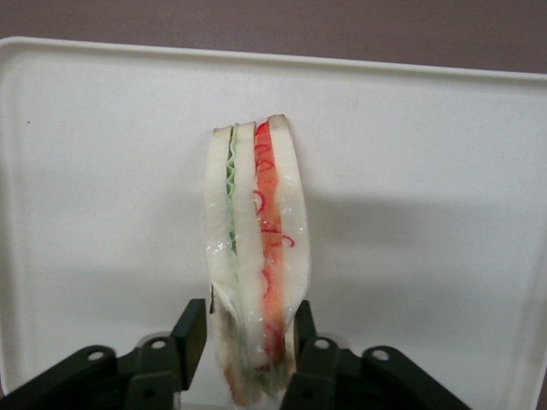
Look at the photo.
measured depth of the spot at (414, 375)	3.8 inches
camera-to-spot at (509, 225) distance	8.5 inches
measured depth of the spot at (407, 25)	7.6 inches
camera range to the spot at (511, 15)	7.5 inches
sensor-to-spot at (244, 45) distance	7.8 inches
